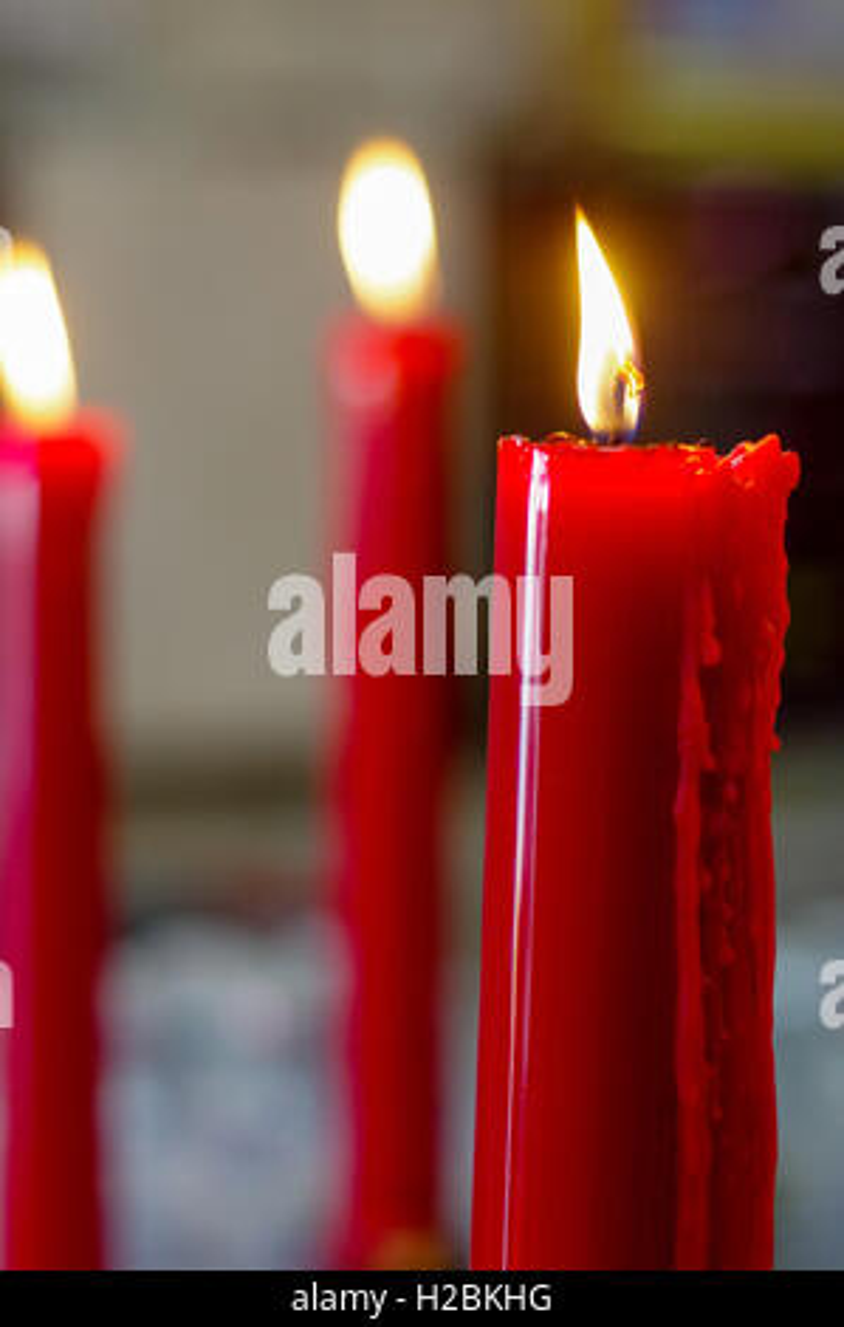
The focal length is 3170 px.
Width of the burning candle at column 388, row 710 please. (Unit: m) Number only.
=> 0.022
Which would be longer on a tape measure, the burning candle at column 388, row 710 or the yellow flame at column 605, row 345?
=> burning candle
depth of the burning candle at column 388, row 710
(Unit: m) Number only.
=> 0.632
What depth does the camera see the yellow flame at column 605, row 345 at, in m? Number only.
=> 0.414
